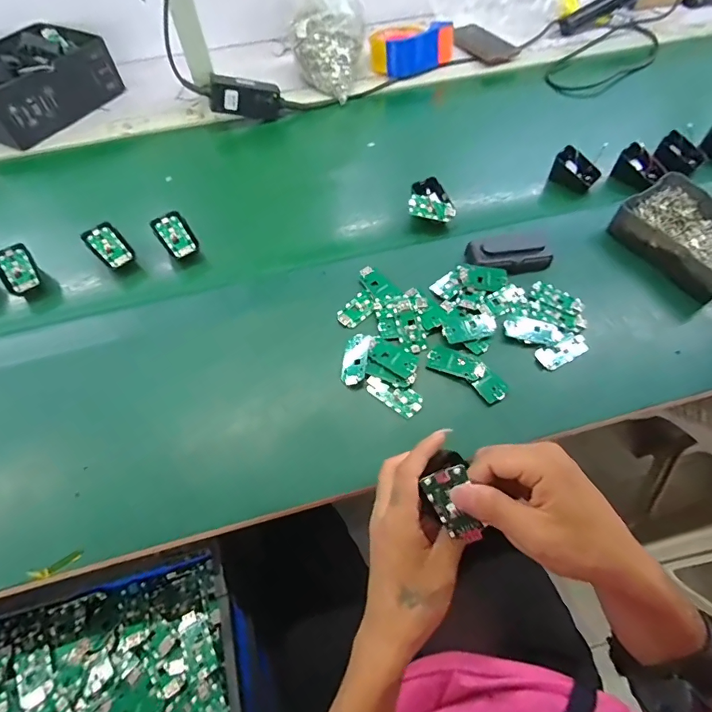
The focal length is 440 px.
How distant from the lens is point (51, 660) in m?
0.442

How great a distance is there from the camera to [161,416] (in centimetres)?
49.5

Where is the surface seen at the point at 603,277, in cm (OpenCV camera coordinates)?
(33.2, -10.5, 58.6)

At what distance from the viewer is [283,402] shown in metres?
0.494

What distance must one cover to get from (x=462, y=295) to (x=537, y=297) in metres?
0.095

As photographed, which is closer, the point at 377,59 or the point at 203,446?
the point at 203,446

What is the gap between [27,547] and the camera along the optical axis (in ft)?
1.347

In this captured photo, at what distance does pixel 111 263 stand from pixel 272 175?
39.1 cm

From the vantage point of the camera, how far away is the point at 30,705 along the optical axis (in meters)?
0.418

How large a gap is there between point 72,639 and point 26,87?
0.814 metres

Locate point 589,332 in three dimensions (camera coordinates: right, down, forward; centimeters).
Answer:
(28.0, -2.9, 52.4)

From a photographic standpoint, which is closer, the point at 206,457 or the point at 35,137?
the point at 206,457

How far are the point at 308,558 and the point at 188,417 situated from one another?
218mm

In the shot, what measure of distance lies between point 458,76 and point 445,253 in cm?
47.1

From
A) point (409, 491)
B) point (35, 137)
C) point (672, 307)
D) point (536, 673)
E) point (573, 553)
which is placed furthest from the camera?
point (35, 137)

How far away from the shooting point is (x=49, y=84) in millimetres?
736

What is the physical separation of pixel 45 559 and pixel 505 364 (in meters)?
0.506

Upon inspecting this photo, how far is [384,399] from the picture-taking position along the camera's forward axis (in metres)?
0.483

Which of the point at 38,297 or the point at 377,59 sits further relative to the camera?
the point at 377,59

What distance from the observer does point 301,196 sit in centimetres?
91.0

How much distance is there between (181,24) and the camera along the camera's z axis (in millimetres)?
675

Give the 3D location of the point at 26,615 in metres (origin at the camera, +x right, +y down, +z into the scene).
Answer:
(-0.354, 0.279, 0.469)

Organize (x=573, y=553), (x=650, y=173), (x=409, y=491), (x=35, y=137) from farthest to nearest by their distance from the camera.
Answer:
(x=35, y=137), (x=650, y=173), (x=409, y=491), (x=573, y=553)
